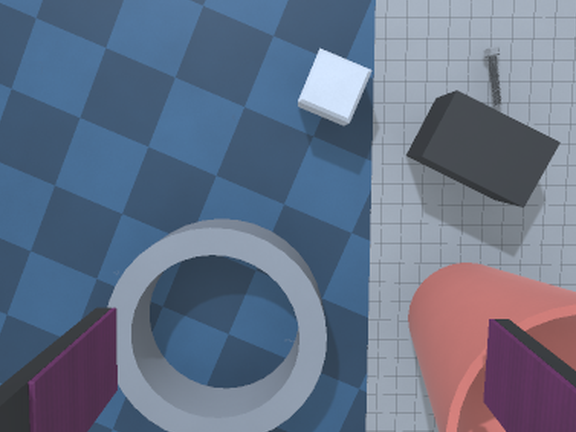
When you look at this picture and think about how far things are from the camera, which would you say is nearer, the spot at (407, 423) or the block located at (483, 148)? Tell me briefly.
That's the block located at (483, 148).

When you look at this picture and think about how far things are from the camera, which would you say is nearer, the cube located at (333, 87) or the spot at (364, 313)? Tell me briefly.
That's the cube located at (333, 87).

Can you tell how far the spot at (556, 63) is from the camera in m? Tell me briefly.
Its depth is about 0.193 meters.

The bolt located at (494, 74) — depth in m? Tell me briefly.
Close to 0.190 meters.

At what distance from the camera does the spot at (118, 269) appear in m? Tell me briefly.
0.213 meters from the camera.

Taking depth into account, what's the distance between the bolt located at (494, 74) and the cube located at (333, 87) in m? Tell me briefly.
~0.078 meters

